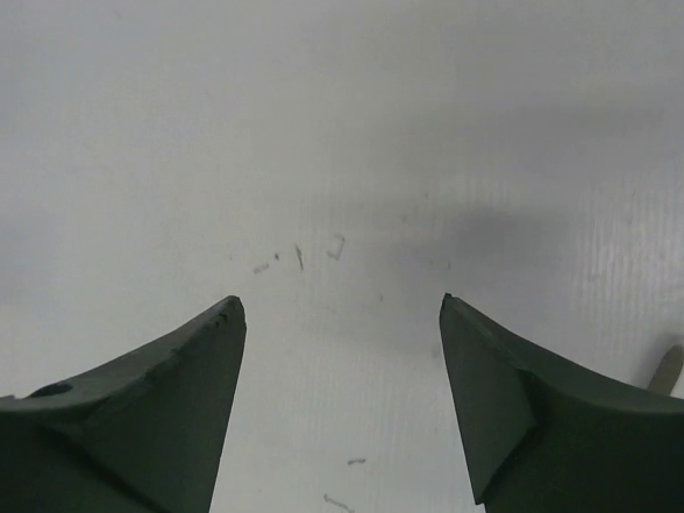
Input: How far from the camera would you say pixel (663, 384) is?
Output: 202 mm
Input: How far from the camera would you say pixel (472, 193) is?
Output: 235 mm
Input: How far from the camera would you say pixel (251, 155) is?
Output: 286 mm
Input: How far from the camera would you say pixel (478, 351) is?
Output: 108 mm
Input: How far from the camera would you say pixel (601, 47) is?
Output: 206 mm
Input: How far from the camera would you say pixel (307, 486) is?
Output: 294 mm
